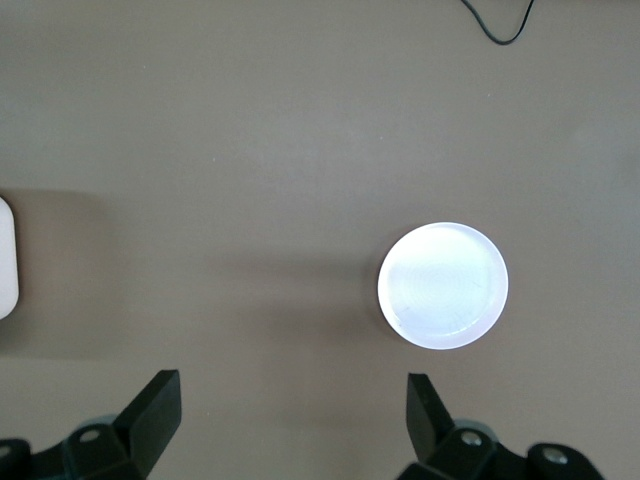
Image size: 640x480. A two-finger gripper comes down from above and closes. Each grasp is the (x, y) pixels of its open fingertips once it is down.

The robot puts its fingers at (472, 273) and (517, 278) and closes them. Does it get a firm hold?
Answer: Yes

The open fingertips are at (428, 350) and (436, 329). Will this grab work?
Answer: Yes

